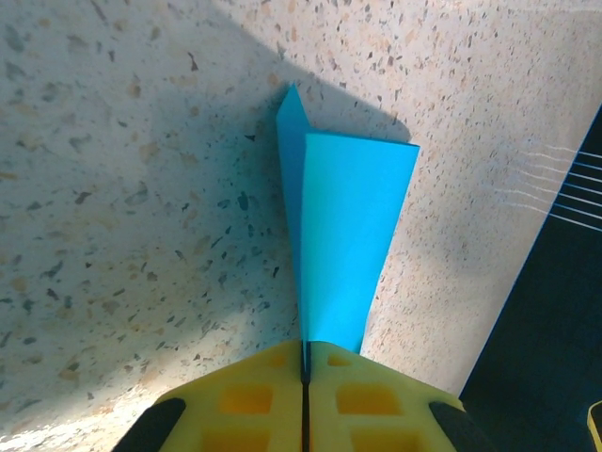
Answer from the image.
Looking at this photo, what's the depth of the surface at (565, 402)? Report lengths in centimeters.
57.6 centimeters
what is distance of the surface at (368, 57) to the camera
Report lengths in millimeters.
107 millimeters
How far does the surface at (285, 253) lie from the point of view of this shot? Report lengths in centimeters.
11.3 centimeters
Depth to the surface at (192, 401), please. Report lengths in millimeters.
62 millimeters
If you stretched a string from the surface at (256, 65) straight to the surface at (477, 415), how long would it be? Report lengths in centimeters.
74.7 centimeters
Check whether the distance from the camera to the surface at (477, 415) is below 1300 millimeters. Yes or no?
yes
